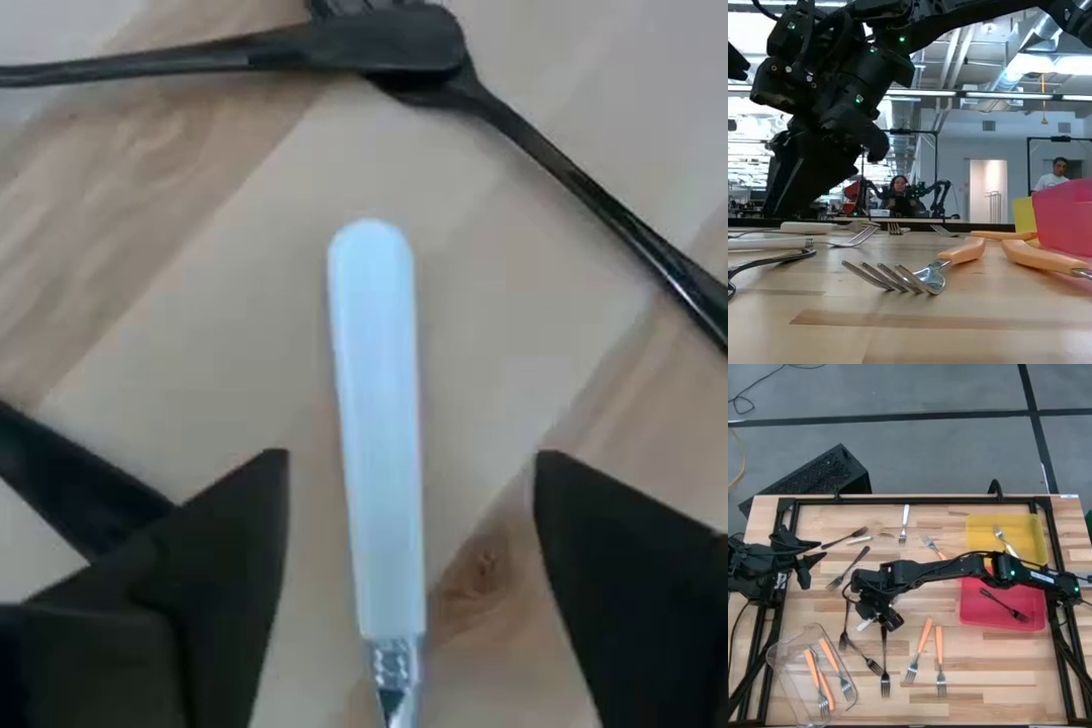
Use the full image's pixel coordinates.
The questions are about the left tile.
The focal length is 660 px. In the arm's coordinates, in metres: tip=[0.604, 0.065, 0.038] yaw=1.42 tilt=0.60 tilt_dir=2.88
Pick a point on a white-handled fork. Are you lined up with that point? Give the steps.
White-handled fork: at (375, 405)
Where the gripper would land, going straight down: (393, 486)
Gap right in the image ≈ -0.003 m
Gap up in the image ≈ 0.016 m
Image right, in the arm's axes = (cos(yaw), sin(yaw)) = (cos(1.42), sin(1.42)) = (0.150, 0.989)
Image up, in the arm's axes = (-sin(yaw), cos(yaw)) = (-0.989, 0.150)
Move = gap right × image right + gap up × image up = -0.003 × (0.150, 0.989) + 0.016 × (-0.989, 0.150) = (-0.016, -0.001) m
Target = tip + move = (0.604, 0.065) + (-0.016, -0.001) = (0.588, 0.064) m
Distance to move = √((-0.016)² + (-0.001)²) = 0.016 m
Lined up (within 0.02 m)? 0.016 < 0.02, so yes
